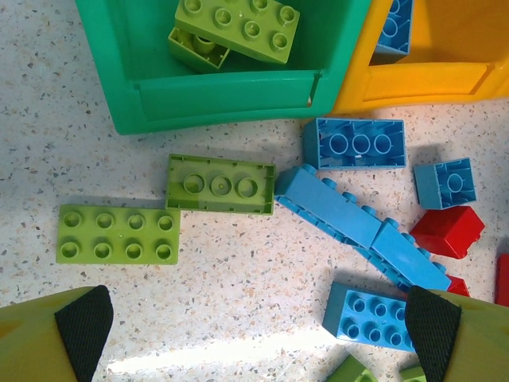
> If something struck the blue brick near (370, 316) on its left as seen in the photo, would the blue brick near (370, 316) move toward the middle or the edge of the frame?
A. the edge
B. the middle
A
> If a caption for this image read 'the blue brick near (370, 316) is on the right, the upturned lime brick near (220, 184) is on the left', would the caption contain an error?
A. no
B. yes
A
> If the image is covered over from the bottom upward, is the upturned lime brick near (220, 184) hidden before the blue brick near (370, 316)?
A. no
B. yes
A
